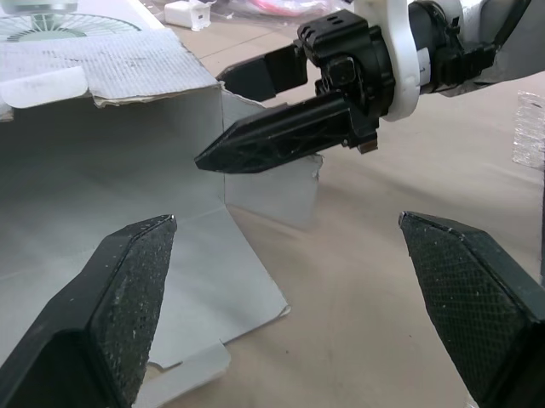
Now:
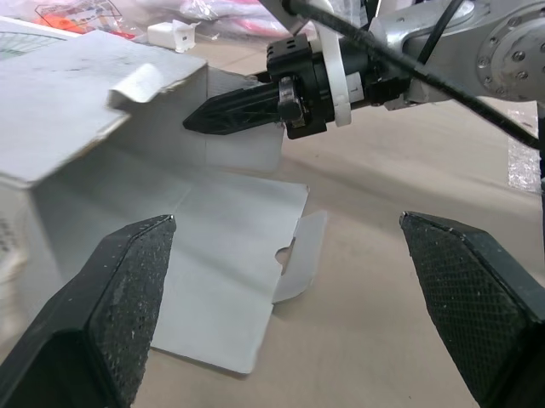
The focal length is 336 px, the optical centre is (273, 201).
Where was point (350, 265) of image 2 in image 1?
[358, 226]
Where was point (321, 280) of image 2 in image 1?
[331, 238]
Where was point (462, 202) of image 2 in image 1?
[466, 175]
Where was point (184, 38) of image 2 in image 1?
[200, 17]
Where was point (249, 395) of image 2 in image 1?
[268, 328]
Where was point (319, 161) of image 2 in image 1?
hidden
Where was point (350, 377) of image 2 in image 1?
[356, 317]
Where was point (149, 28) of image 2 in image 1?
[166, 6]
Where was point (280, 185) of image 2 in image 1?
hidden
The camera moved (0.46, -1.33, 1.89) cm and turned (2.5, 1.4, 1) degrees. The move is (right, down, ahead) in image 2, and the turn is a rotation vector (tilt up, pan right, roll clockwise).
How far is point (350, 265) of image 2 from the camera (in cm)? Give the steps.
In image 1: (358, 226)
Lens distortion: small
Corrected for the turn = (358, 226) rotated by (-2.5, -1.4, -1) degrees = (350, 239)
Parallax in y = 239 - 265 = -26 px
Pixels from centre = 239 - 201 = 38 px
Depth = (focal length * move down - pixels from centre * move ahead) / parallax = (336 * (-1.33) - 38 * 1.89) / (-26) = (-446.88 - 71.82) / (-26) = -518.7 / (-26) = 20.0 cm
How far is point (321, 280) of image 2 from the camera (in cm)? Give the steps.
In image 1: (331, 238)
Lens distortion: small
Corrected for the turn = (331, 238) rotated by (-2.5, -1.4, -1) degrees = (324, 252)
Parallax in y = 252 - 280 = -28 px
Pixels from centre = 252 - 201 = 51 px
Depth = (focal length * move down - pixels from centre * move ahead) / parallax = (336 * (-1.33) - 51 * 1.89) / (-28) = (-446.88 - 96.39) / (-28) = -543.27 / (-28) = 19.4 cm
